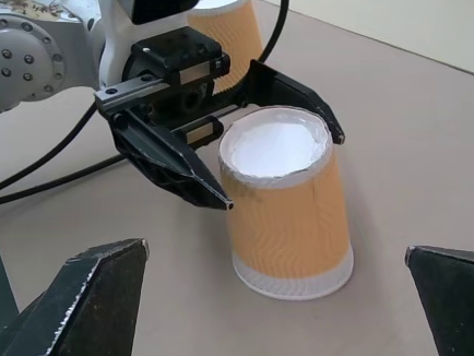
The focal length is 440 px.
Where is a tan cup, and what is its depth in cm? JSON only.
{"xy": [280, 171], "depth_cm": 19.4}
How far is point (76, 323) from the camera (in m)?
0.063
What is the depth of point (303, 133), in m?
0.205
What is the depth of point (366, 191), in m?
0.290
